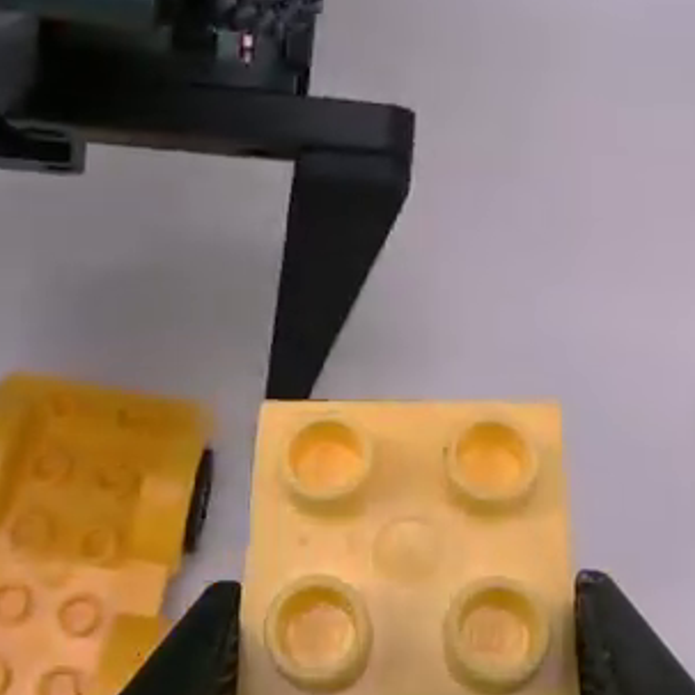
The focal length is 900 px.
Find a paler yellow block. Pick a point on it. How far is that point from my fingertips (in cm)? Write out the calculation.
Where the fingertips would meet: at (406, 629), depth ≈ 9.5 cm
Paler yellow block: at (409, 691), depth ≈ 8.3 cm
Ahead = object depth − fingertip depth = 8.3 − 9.5 = -1.2 cm
Right of the fingertips ≈ 0.0 cm
Down from the fingertips ≈ 0.1 cm
Total distance = √(ahead² + right² + down²) = √((-1.2)² + 0.0² + 0.1²) = 1.2 cm
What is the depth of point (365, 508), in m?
0.089
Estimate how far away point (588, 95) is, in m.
0.329
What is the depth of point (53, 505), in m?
0.212
